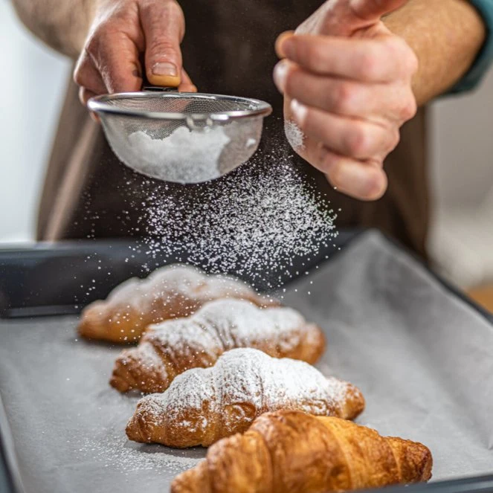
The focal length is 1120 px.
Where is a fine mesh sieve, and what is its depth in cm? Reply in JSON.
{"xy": [181, 131], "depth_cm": 57.6}
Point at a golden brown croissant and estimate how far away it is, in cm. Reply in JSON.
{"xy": [238, 398], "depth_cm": 60.7}
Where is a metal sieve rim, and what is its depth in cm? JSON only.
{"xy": [160, 115], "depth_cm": 56.0}
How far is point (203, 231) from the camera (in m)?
0.613
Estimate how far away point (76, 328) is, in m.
0.662
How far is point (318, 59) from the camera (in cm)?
52.8
